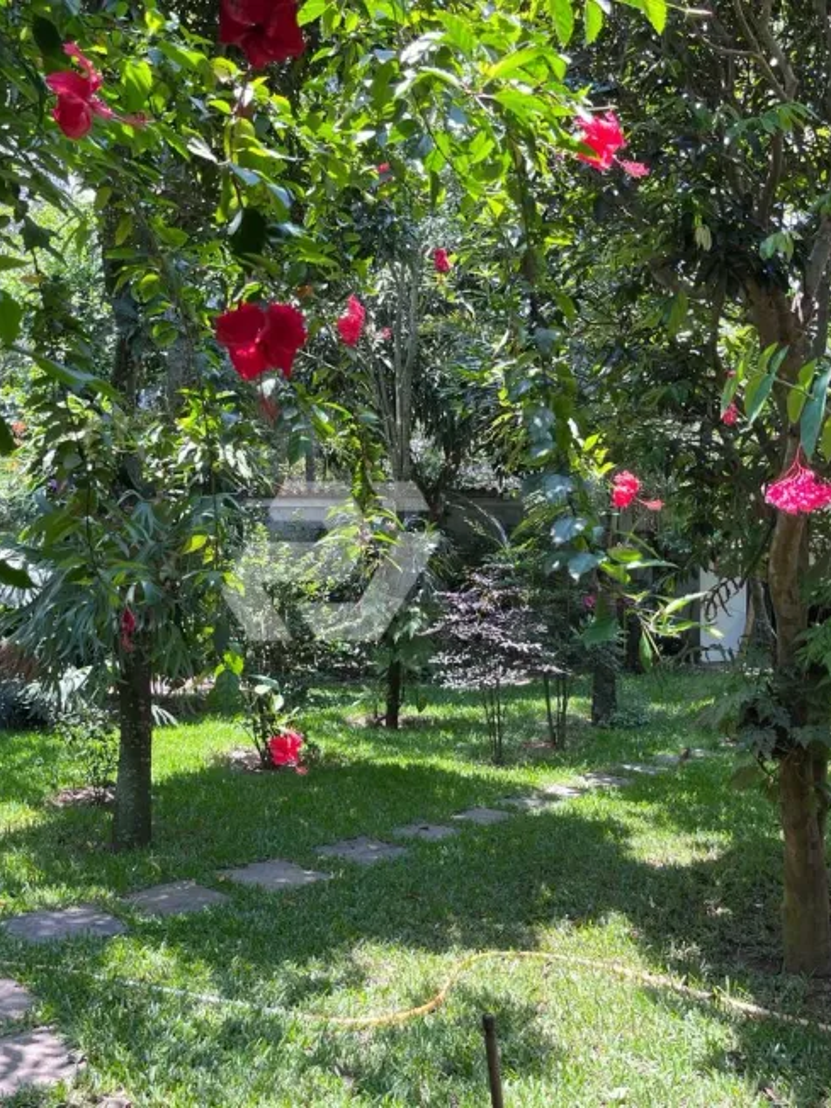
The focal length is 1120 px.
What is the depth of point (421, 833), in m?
5.74
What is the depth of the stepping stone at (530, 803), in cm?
643.8
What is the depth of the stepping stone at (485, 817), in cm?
610.2
